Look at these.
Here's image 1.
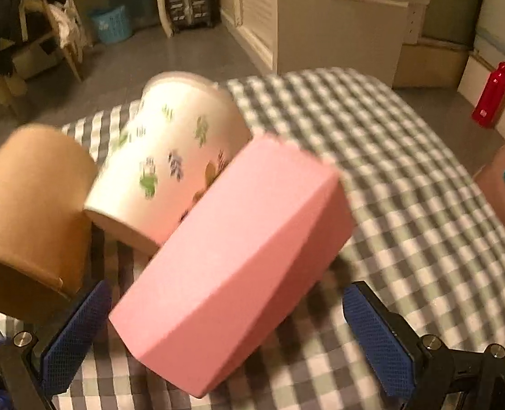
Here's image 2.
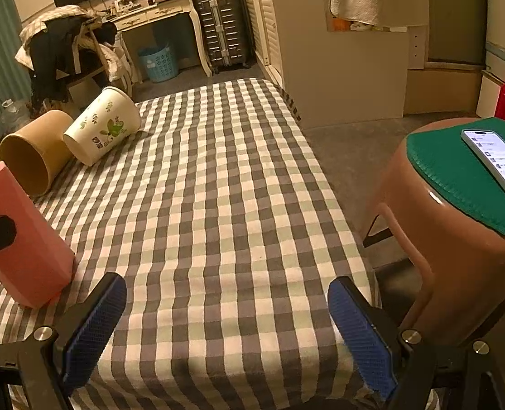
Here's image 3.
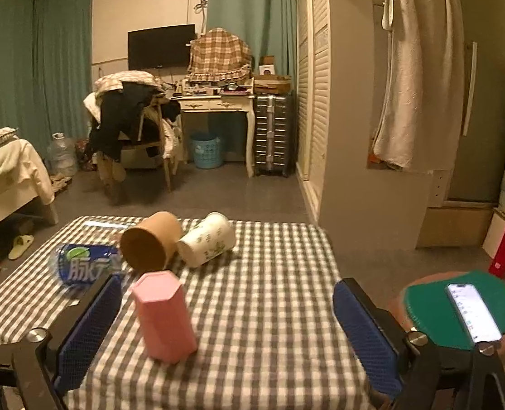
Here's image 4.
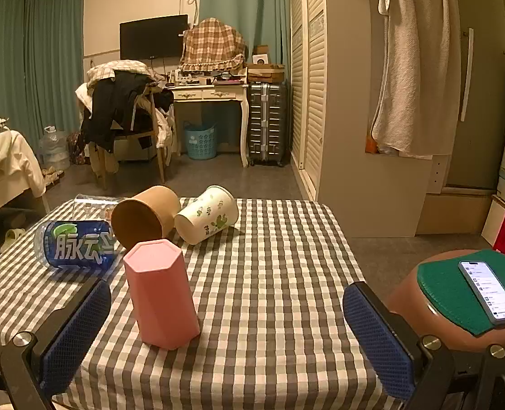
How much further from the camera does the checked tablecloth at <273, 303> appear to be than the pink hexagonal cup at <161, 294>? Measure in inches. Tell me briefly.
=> 3.5 inches more distance.
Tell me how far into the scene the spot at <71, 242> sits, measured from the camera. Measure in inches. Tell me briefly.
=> It's about 12.2 inches away.
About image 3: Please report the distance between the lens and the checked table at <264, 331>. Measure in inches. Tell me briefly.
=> About 13.0 inches.
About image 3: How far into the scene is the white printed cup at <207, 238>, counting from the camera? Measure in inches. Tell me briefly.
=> That's 17.4 inches.
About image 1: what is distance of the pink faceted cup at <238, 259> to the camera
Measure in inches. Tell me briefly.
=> It's roughly 3.5 inches from the lens.
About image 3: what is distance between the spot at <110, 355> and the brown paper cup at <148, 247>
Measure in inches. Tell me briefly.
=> Straight line: 8.5 inches.
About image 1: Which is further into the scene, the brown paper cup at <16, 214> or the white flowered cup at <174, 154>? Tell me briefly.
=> The white flowered cup is deeper.
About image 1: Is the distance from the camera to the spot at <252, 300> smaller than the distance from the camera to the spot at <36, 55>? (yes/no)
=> yes
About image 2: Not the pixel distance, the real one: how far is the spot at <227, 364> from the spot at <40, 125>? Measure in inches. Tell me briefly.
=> I'd say 12.5 inches.
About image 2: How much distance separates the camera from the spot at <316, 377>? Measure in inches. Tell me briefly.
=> Maybe 4.9 inches.
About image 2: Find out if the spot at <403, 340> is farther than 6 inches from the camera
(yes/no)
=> no
